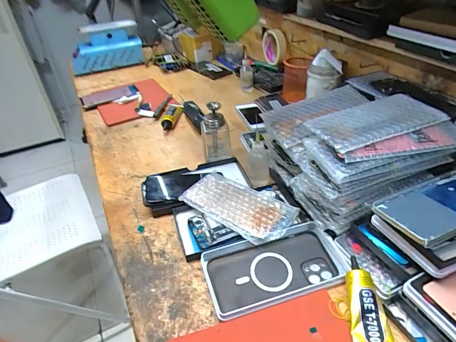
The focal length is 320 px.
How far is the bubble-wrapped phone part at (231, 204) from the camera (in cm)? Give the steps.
Edge pixels: (190, 187), (286, 232)
True size ~ 17.1 cm
Size in pixels = sqrt((286 - 190)**2 + (232 - 187)**2) = 106 px
Depth = focal length * true size / size in pixels = 320 * 17.1 / 106 = 51.6 cm
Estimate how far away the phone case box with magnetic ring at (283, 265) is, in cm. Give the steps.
Edge pixels: (208, 291), (336, 249)
True size ~ 18.1 cm
Size in pixels = sqrt((336 - 208)**2 + (291 - 249)**2) = 135 px
Depth = focal length * true size / size in pixels = 320 * 18.1 / 135 = 42.9 cm
